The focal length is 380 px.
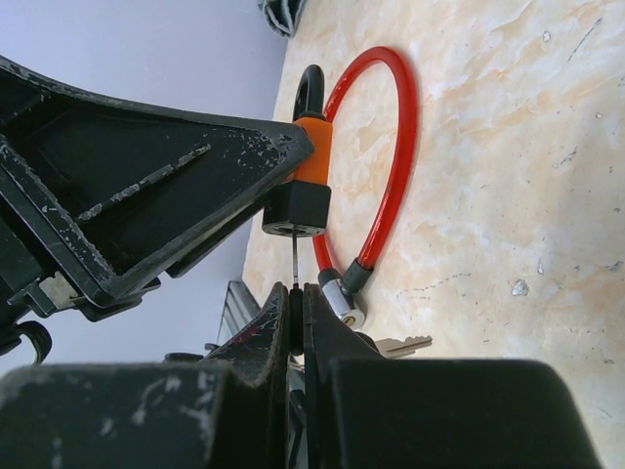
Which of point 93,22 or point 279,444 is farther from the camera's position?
point 93,22

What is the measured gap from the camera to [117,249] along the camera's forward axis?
12.0 centimetres

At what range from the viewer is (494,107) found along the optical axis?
8.61 inches

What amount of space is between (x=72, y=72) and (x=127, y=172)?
0.594 m

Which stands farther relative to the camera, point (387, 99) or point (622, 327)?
point (387, 99)

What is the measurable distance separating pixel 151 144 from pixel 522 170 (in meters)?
0.176

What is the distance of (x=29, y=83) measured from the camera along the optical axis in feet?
0.371

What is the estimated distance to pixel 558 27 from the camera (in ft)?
0.620

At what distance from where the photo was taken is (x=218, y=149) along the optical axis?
0.131 meters

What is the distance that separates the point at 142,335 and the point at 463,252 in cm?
65.6

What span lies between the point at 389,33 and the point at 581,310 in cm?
27.8

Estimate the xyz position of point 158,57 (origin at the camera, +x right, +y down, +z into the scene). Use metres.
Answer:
(-0.249, -0.293, 0.615)

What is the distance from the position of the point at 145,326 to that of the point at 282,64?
542 millimetres

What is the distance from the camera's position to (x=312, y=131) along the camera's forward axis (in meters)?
0.142

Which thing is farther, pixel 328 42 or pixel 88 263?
pixel 328 42

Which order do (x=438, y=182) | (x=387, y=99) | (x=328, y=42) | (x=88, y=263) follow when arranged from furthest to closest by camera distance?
(x=328, y=42) > (x=387, y=99) > (x=438, y=182) > (x=88, y=263)

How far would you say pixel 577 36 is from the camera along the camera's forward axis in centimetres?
18.0

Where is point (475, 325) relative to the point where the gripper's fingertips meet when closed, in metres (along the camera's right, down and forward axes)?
(0.094, 0.029, 0.062)

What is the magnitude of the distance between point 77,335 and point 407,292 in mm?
640

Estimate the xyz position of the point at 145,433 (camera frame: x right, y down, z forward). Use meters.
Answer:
(-0.013, 0.016, 0.030)

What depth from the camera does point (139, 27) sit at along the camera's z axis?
0.596m

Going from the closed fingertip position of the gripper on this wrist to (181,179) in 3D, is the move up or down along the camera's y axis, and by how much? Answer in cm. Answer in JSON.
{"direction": "up", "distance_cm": 4.0}

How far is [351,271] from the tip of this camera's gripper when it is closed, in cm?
16.4

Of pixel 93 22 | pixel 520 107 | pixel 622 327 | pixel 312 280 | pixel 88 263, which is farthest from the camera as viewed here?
pixel 93 22

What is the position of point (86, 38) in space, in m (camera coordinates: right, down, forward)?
(-0.343, -0.302, 0.575)

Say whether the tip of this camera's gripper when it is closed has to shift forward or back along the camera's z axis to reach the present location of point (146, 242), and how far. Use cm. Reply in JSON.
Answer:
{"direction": "back", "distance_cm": 2.6}

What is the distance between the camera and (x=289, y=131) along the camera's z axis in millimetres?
136
